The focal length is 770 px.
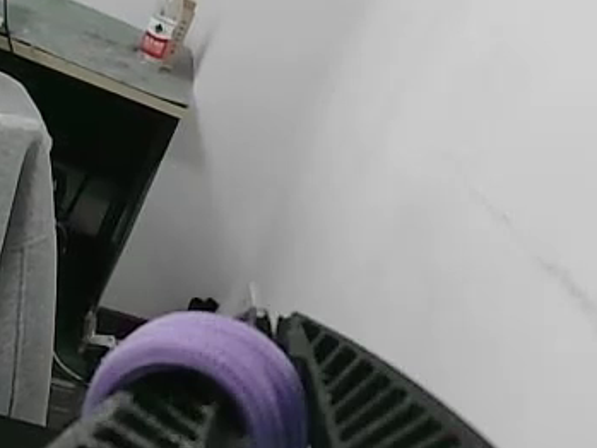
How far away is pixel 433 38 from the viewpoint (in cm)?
133.1

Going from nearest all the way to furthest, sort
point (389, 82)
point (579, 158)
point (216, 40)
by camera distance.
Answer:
point (579, 158) < point (389, 82) < point (216, 40)

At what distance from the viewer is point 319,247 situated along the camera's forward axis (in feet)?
5.022

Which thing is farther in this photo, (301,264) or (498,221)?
(301,264)

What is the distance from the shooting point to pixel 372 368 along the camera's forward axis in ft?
0.405

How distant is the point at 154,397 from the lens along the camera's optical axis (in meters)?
0.117

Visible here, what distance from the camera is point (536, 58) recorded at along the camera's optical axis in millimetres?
987

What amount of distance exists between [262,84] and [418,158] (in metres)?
0.838

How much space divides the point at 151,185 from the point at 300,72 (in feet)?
1.600

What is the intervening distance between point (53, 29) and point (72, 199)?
41.3 centimetres

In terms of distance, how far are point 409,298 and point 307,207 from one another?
0.628 meters

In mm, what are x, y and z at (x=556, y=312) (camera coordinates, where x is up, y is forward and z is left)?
(-91, 793, -266)

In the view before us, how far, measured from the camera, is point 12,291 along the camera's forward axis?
2.361 ft

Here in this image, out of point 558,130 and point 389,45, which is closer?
point 558,130

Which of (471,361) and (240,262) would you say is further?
(240,262)

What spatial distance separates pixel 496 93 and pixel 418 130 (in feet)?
0.727

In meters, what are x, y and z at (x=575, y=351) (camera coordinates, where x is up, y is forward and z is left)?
(-0.123, 0.748, -0.268)

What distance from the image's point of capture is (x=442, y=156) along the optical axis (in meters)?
1.143

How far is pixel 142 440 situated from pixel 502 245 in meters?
0.858

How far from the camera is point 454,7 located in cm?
129.4

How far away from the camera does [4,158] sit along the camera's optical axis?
66.4 centimetres

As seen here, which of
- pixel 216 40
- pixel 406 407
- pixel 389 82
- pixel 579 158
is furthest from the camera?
pixel 216 40

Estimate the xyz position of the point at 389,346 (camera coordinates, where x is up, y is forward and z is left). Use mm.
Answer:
(-175, 1110, -130)
